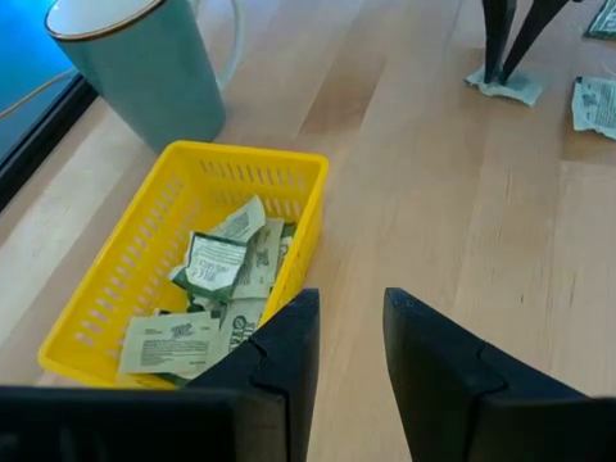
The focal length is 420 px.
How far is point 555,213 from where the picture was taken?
0.253m

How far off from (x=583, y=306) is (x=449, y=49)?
241 millimetres

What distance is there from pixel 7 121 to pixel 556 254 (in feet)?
7.260

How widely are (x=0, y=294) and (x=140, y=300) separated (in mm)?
137

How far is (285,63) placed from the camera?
0.395 metres

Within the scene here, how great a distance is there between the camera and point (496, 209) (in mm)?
263

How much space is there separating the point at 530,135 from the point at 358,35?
0.192m

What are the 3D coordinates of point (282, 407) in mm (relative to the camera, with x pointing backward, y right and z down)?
(-59, -4, 25)

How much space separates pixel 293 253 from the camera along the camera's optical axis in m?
0.208

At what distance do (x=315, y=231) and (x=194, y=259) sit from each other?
0.076 m

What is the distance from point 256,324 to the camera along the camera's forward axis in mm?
234

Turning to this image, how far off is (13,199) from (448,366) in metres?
0.415

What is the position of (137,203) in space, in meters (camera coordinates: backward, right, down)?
(-0.248, -0.103, -0.017)

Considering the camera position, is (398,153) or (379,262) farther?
(398,153)

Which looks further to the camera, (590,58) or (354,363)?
(590,58)

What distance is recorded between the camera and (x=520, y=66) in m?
0.329

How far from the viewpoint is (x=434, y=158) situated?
0.295m

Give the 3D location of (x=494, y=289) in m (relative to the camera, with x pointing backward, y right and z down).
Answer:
(-0.234, 0.105, 0.033)

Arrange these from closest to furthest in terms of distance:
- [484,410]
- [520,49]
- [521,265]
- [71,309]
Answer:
[484,410] < [71,309] < [521,265] < [520,49]

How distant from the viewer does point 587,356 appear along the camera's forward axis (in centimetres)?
20.6

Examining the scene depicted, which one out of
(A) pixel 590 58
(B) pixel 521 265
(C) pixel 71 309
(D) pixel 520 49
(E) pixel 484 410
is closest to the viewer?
(E) pixel 484 410

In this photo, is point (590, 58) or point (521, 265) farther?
point (590, 58)

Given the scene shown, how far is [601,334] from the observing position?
210mm
